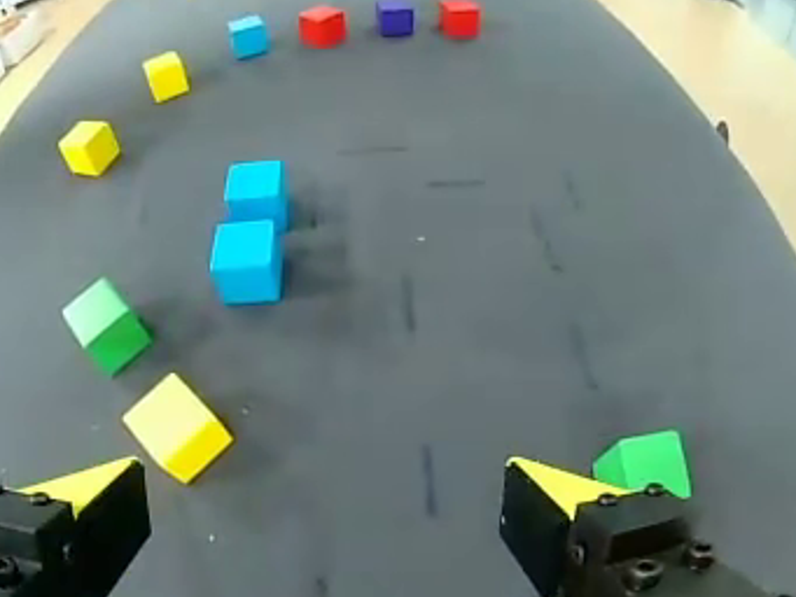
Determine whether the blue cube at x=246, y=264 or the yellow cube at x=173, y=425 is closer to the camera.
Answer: The yellow cube
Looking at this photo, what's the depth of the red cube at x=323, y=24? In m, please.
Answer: 0.395 m
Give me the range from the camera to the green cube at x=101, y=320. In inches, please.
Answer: 8.5 in
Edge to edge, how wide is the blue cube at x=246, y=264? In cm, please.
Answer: 3.4 cm
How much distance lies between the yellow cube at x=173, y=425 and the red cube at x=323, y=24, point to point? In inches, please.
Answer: 14.4 in
